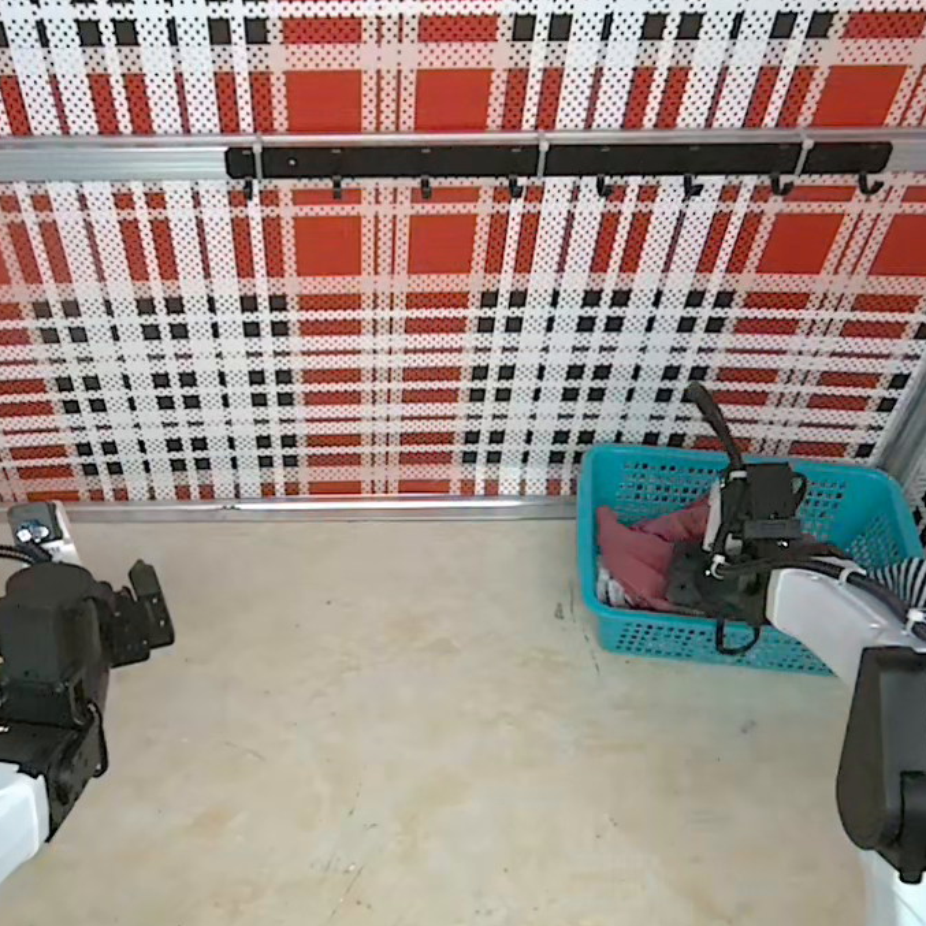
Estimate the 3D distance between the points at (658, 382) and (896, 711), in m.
0.65
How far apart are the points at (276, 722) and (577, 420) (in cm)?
51.8
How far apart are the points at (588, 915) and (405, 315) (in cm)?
64.0
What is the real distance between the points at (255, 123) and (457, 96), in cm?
18.4
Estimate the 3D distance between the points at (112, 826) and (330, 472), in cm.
53.3
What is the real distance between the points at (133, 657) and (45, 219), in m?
0.47
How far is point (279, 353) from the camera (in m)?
1.12
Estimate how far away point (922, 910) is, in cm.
61.0
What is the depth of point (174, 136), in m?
0.92
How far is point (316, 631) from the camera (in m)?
1.13
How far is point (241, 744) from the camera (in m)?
1.03
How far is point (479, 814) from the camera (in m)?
0.99
